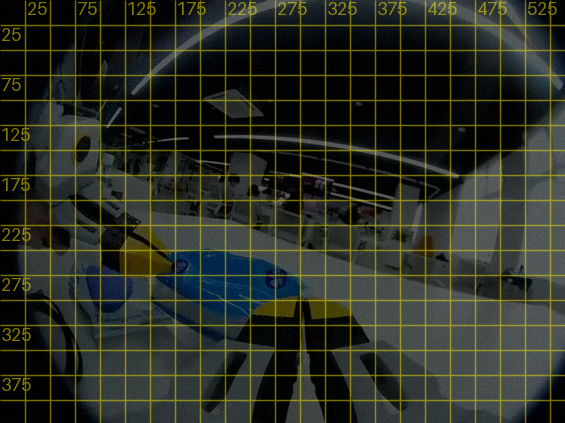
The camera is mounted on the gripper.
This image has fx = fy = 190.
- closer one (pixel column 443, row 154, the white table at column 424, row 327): The white table at column 424, row 327
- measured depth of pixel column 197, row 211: 3.7 metres
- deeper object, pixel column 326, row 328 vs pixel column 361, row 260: Pixel column 361, row 260
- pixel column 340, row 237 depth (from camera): 2.9 metres
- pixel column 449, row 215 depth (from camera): 3.7 metres
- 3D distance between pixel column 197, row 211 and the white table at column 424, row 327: 4.2 metres
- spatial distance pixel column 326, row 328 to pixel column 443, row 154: 4.5 metres
